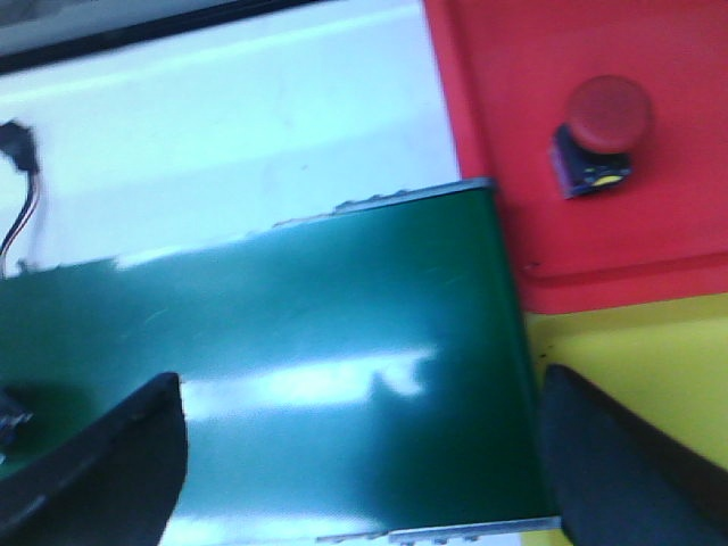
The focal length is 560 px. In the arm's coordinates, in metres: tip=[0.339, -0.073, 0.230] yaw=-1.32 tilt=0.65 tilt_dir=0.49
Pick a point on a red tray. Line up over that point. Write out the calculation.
Red tray: at (640, 241)
Spot straight below the gripper: (430, 413)
Offset right in the picture ≈ 0.117 m
Offset up in the picture ≈ 0.092 m
Picture right, in the arm's axes = (cos(yaw), sin(yaw)) = (cos(-1.32), sin(-1.32)) = (0.248, -0.969)
Picture up, in the arm's axes = (-sin(yaw), cos(yaw)) = (0.969, 0.248)
Move = offset right × picture right + offset up × picture up = 0.117 × (0.248, -0.969) + 0.092 × (0.969, 0.248) = (0.118, -0.091) m
New position = tip + move = (0.339, -0.073) + (0.118, -0.091) = (0.457, -0.164) m
Distance to move = √(0.118² + (-0.091)²) = 0.149 m
Lined up before moving (within 0.02 m)? 0.149 ≥ 0.02, so no
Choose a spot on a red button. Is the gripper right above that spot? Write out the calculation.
Red button: at (607, 108)
Spot straight below the gripper: (430, 413)
Offset right in the picture ≈ 0.090 m
Offset up in the picture ≈ 0.135 m
Picture right, in the arm's axes = (cos(yaw), sin(yaw)) = (cos(-1.32), sin(-1.32)) = (0.248, -0.969)
Picture up, in the arm's axes = (-sin(yaw), cos(yaw)) = (0.969, 0.248)
Move = offset right × picture right + offset up × picture up = 0.090 × (0.248, -0.969) + 0.135 × (0.969, 0.248) = (0.153, -0.054) m
New position = tip + move = (0.339, -0.073) + (0.153, -0.054) = (0.492, -0.127) m
Distance to move = √(0.153² + (-0.054)²) = 0.162 m
Lined up (within 0.02 m)? 0.162 ≥ 0.02, so no
